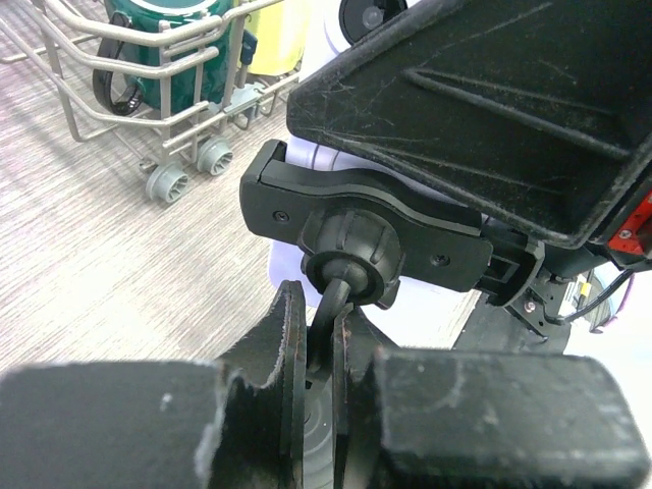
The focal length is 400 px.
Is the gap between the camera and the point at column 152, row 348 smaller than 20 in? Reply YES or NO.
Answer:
YES
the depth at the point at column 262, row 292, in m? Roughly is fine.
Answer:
0.32 m
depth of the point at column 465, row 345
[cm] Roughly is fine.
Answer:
37 cm
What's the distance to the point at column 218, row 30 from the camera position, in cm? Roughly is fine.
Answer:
21 cm
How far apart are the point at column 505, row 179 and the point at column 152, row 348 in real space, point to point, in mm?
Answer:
253 mm
